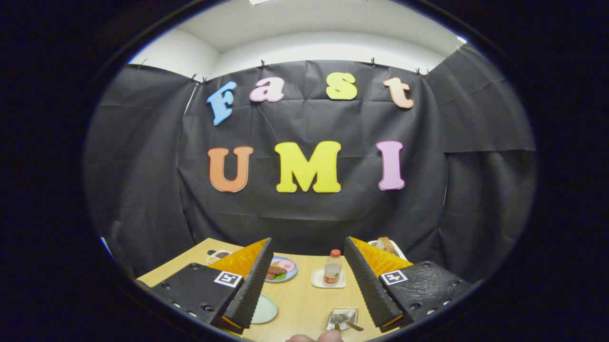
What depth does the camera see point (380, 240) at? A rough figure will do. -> 49 cm
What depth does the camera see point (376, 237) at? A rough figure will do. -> 75 cm
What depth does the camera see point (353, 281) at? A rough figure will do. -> 44 cm
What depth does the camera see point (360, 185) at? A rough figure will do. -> 76 cm
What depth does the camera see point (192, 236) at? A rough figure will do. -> 82 cm
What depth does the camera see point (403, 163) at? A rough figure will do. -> 73 cm
